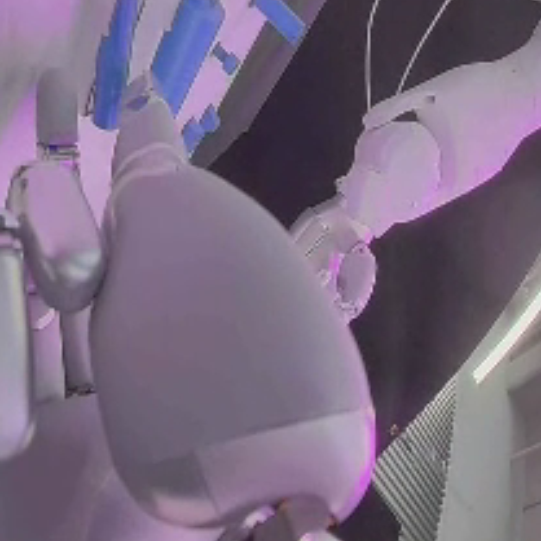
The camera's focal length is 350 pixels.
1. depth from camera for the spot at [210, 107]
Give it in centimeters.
32.2 cm
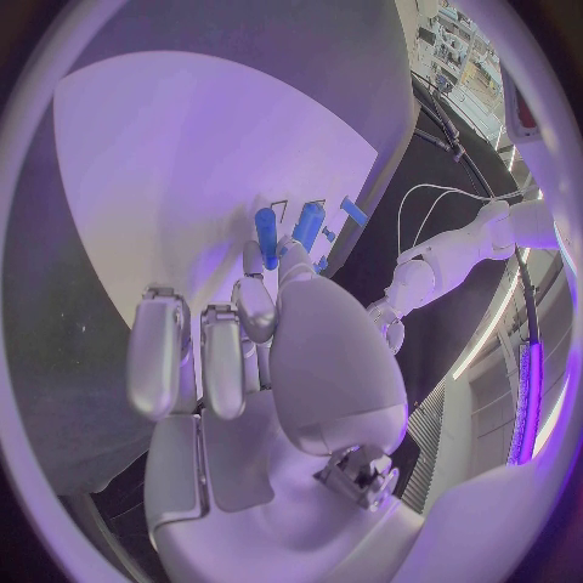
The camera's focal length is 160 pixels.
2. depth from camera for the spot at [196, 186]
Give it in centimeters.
7.4 cm
